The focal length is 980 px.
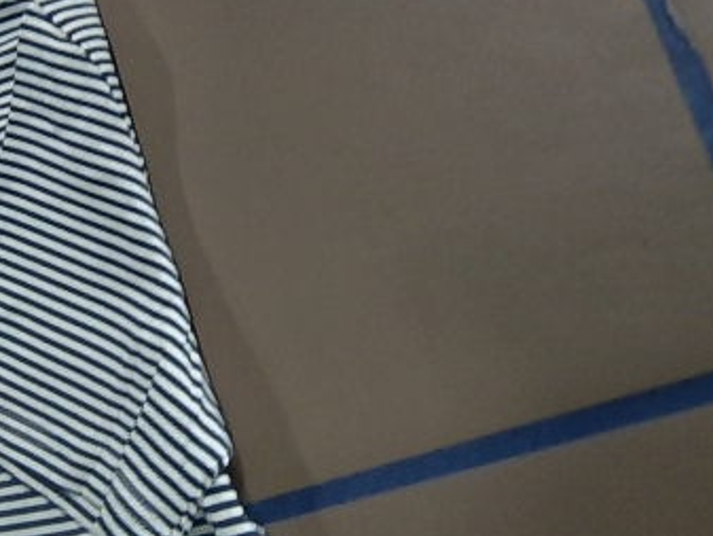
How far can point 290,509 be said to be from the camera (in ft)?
1.242

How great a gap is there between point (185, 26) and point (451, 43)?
0.391 feet

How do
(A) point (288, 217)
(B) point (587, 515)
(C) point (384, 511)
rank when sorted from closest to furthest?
(B) point (587, 515) → (C) point (384, 511) → (A) point (288, 217)

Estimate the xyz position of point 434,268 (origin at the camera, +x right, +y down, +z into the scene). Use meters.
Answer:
(0.029, 0.000, 0.370)

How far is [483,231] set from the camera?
36.6 cm

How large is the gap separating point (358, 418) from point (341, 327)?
35mm

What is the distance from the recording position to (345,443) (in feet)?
1.226

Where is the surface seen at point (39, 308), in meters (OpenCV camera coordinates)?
(-0.140, 0.018, 0.421)

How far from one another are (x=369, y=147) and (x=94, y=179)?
12.3cm

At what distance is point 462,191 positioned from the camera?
371mm

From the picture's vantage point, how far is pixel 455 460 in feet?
1.180

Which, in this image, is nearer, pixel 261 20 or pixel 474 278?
pixel 474 278

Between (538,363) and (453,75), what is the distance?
11.2 centimetres

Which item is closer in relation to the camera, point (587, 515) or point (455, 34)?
point (587, 515)

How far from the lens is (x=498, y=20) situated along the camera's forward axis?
37.5cm

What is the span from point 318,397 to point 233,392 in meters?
0.038

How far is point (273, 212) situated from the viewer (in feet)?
1.297

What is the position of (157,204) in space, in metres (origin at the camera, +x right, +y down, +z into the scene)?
(-0.086, -0.027, 0.416)

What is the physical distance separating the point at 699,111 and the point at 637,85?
0.072ft

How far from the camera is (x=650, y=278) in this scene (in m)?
0.347

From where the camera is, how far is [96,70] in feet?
1.372

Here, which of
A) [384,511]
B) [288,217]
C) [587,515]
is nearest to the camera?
[587,515]
